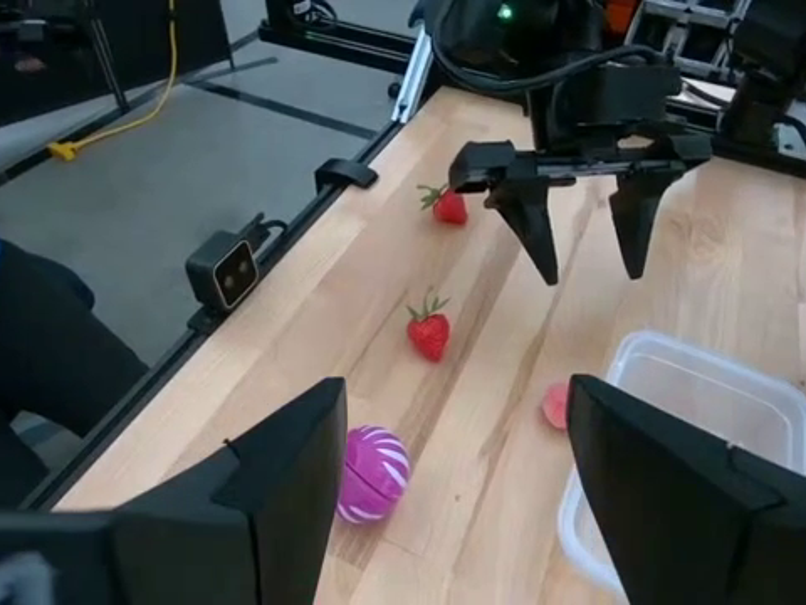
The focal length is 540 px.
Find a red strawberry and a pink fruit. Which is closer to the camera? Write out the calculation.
Red strawberry: at (447, 215), depth: about 50.6 cm
Pink fruit: at (376, 456), depth: about 30.5 cm
Depths: 30.5 < 50.6
Closer: pink fruit
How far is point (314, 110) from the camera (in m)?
2.27
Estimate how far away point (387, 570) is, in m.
0.31
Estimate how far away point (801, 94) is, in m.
0.55
